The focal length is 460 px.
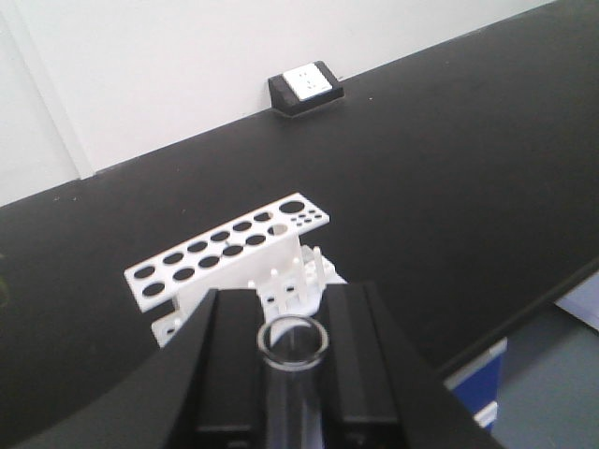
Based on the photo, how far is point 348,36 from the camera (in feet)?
3.64

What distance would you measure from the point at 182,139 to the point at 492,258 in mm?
685

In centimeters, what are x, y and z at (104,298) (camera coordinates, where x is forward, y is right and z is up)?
(60.3, -24.1, -12.4)

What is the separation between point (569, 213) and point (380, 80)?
1.991 ft

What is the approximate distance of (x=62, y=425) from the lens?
69 mm

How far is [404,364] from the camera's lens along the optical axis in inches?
3.44

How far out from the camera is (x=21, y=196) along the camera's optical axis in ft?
2.90

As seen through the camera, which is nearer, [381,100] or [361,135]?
[361,135]

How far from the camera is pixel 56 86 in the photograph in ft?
2.75

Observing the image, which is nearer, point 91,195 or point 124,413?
point 124,413

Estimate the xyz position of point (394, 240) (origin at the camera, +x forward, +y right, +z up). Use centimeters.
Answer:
(60.7, 13.8, -4.9)

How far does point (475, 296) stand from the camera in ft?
1.67

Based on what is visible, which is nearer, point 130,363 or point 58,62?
point 130,363

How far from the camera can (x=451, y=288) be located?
523 mm

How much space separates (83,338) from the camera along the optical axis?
0.55 meters

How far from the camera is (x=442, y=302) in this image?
509 mm

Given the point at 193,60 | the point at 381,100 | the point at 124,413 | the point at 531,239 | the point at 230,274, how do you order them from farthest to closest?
the point at 381,100 > the point at 193,60 > the point at 531,239 > the point at 230,274 > the point at 124,413

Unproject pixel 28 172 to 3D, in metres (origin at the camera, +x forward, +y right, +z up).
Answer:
(0.872, -0.490, 0.059)

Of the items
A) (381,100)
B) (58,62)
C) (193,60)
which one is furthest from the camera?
(381,100)

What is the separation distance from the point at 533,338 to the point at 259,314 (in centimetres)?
149.8

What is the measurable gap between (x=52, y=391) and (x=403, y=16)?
109.6 cm

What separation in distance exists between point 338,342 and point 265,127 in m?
0.91

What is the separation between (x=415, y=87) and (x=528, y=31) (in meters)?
0.45
